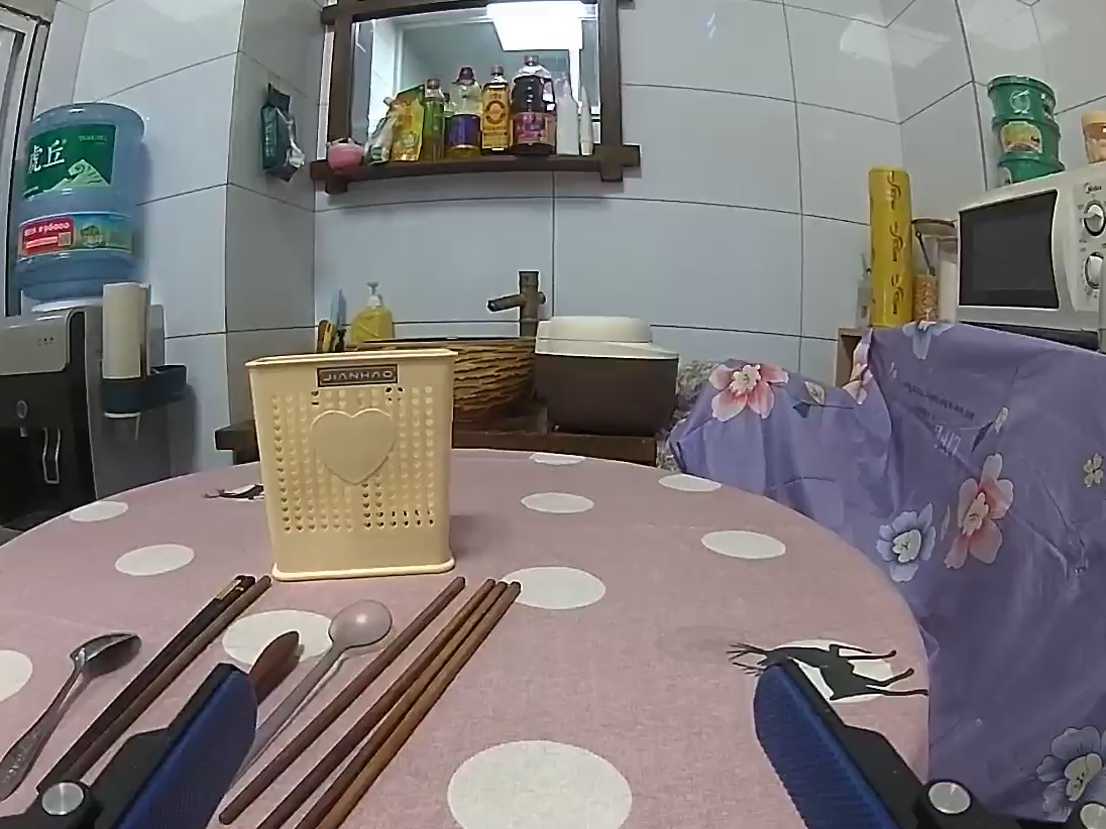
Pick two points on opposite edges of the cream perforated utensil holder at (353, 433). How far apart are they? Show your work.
Real size ≈ 12.9 cm
Edges: (262, 469), (449, 459)
Size in pixels = √((449 - 262)² + (469 - 459)²) = 187 px
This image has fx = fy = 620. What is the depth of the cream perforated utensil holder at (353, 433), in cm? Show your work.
Depth = focal length × real size / size in pixels = 620 × 12.9 / 187 = 42.8 cm
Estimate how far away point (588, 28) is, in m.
1.190
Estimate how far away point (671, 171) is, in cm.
126.4
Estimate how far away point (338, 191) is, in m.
1.371
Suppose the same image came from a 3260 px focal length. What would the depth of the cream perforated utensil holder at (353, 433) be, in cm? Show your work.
Depth = focal length × real size / size in pixels = 3260 × 12.9 / 187 = 224.9 cm
